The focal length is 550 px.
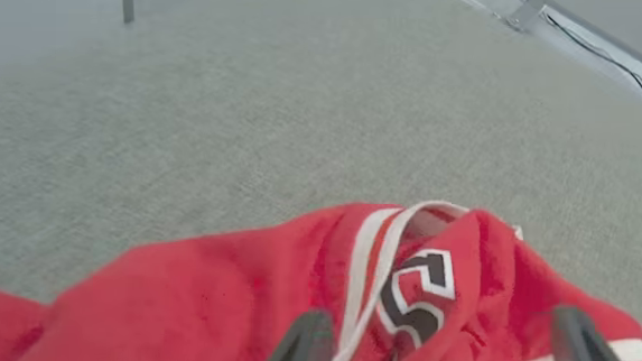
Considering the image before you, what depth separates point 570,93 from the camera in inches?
17.15

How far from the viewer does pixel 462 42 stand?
452 millimetres

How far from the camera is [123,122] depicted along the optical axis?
28.2 centimetres

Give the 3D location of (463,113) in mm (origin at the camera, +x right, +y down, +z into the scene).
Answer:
(92, -44, 359)

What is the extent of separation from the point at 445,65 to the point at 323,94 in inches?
4.70

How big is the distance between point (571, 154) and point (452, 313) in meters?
0.234

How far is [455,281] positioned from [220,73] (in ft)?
0.678

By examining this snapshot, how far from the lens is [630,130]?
41.2 cm

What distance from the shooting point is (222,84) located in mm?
323

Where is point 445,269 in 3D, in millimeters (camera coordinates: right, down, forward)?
(39, 29, 174)

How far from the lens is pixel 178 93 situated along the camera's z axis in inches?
12.11

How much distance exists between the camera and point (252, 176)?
267 mm

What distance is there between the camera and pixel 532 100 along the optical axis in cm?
40.5

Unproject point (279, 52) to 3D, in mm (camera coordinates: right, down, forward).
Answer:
(-24, -78, 364)

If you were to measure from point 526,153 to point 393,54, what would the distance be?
0.391 feet

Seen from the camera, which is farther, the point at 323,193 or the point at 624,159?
the point at 624,159

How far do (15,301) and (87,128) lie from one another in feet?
0.332

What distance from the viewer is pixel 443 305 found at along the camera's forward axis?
17.2 centimetres

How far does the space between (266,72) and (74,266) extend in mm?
168
